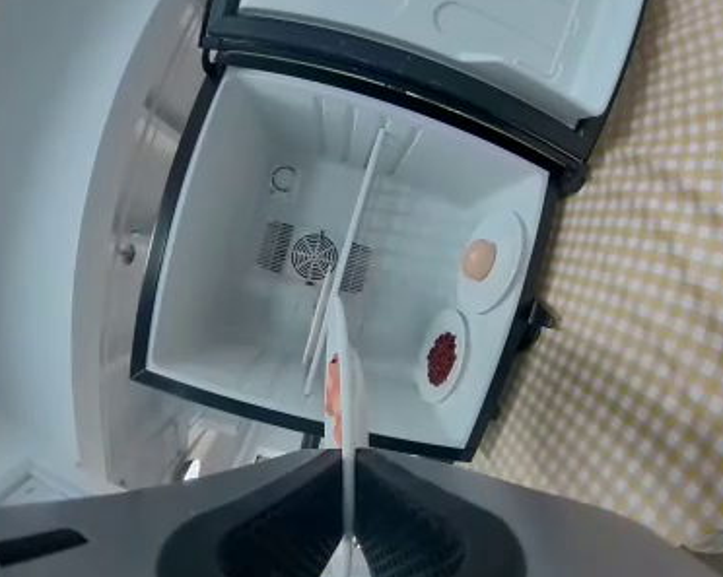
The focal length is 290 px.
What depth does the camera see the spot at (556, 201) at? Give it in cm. 33.7 cm
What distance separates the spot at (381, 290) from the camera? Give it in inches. 21.0 in
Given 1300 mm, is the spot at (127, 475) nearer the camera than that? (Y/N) N
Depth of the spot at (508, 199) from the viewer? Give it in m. 0.394 m
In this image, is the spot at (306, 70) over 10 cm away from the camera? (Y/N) Y
